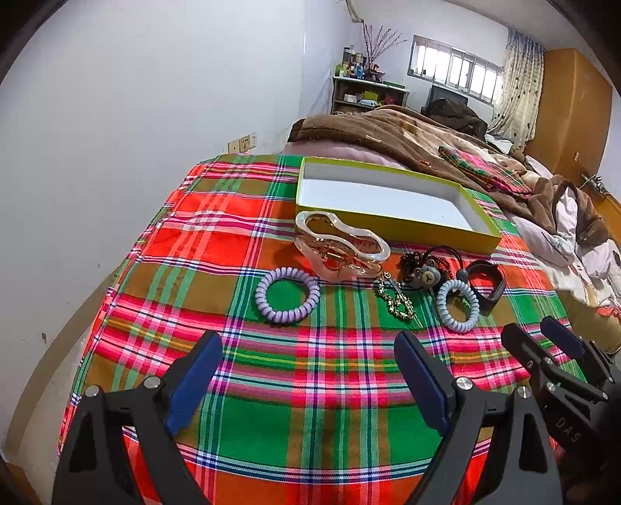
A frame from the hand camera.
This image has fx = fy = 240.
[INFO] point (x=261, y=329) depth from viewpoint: 17.6 cm.
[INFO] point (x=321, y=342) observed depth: 17.3 cm.
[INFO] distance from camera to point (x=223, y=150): 108.1 cm.
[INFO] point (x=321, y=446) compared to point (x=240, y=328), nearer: Point (x=321, y=446).
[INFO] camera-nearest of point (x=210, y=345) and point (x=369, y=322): Point (x=210, y=345).
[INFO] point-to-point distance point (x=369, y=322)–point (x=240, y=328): 10.2 cm.
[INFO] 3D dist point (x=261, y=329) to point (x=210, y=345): 8.1 cm.
